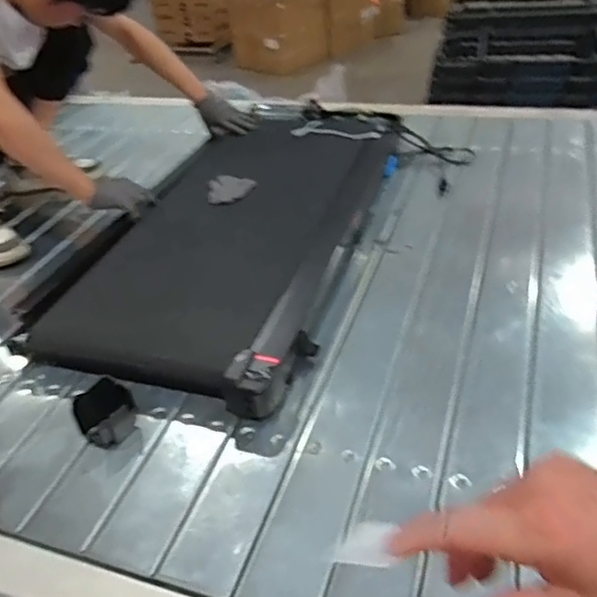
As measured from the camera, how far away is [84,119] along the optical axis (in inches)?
86.39

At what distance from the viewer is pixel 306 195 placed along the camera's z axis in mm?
1346

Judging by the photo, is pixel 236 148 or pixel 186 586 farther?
pixel 236 148

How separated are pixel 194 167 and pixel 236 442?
0.799 meters

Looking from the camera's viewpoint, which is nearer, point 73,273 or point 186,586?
point 186,586

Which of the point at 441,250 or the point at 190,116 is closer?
the point at 441,250

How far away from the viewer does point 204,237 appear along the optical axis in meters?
1.268

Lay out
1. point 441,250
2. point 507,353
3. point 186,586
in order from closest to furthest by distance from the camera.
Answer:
point 186,586 → point 507,353 → point 441,250

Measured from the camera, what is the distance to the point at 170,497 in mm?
807

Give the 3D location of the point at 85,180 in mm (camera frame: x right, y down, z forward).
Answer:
(-446, -246, 1260)

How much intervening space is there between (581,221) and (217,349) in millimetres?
829

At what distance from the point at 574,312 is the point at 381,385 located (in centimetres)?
39.5

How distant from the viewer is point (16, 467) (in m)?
0.879

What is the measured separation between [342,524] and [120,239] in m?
0.776

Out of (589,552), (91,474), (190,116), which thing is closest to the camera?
(589,552)

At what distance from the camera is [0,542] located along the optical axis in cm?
76.8

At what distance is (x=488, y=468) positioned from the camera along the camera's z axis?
30.83 inches

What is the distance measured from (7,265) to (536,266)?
1.146 m

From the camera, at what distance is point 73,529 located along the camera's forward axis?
2.574ft

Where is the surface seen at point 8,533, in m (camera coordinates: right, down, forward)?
(-0.376, 0.305, 0.782)

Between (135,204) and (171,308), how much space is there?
0.276m

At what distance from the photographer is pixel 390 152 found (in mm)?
1568

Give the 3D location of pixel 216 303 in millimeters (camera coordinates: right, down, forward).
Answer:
(-160, 9, 1180)
